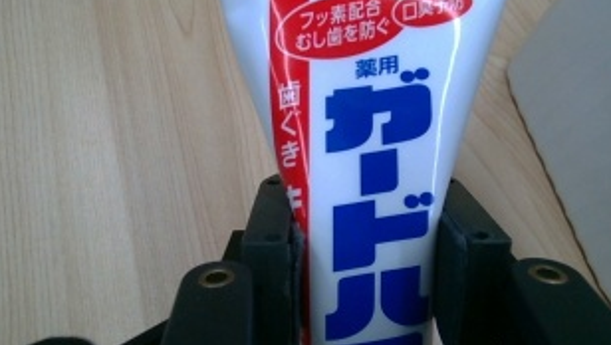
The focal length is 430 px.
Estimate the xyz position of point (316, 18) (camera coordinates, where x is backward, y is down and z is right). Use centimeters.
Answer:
(-6.9, -2.5, 0.2)

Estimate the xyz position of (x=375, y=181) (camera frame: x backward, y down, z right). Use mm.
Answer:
(-77, 2, 13)

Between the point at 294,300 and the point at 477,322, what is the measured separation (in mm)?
32

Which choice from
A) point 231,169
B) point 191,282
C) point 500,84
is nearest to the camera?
point 191,282

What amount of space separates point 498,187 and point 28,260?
0.205 meters

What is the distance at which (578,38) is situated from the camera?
6.49 inches

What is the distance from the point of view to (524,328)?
0.201ft

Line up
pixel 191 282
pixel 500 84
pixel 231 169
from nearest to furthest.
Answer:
pixel 191 282 < pixel 231 169 < pixel 500 84

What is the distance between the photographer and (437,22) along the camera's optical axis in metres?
0.070

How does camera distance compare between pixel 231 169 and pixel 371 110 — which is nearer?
pixel 371 110

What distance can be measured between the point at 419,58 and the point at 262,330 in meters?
0.054

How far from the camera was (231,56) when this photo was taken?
8.56 inches

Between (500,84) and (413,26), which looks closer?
(413,26)

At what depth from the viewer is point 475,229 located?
7.4cm

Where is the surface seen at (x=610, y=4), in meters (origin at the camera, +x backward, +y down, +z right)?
(-0.147, -0.059, 0.107)

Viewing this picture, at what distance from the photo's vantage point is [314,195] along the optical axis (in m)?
0.077

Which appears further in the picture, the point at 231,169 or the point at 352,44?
the point at 231,169

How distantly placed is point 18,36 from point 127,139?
0.080m

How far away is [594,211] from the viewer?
173 millimetres

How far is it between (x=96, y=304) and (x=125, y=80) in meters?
0.103

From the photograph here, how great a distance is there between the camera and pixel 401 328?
0.278ft

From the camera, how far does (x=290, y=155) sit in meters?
0.076

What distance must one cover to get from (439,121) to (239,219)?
0.127 metres
